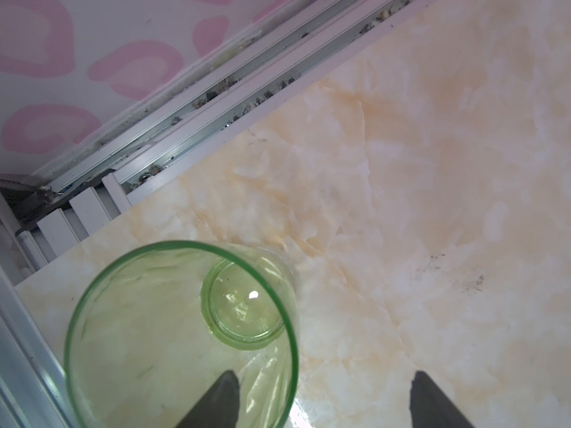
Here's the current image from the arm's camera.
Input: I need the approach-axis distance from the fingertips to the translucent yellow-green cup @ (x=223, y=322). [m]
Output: 0.072 m
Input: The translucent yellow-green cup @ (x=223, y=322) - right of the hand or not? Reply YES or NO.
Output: NO
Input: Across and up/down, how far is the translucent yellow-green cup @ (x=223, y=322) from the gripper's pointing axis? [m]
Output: 0.067 m left / 0.041 m down
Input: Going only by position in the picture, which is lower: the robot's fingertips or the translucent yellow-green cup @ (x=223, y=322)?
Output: the robot's fingertips
